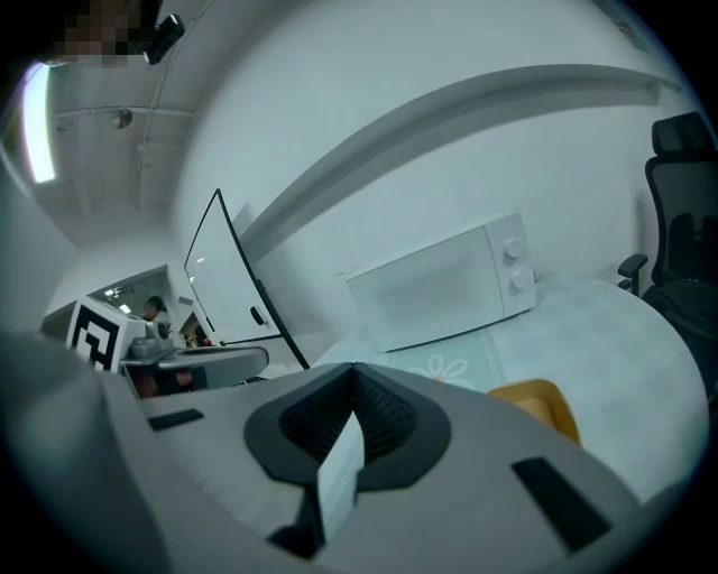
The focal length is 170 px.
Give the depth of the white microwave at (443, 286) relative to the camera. 38 cm
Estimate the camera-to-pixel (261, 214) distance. 85 cm
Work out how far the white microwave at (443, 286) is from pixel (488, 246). 14 cm
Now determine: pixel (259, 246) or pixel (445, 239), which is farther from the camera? pixel (259, 246)
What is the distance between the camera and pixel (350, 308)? 101 cm
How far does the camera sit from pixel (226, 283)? 95 cm
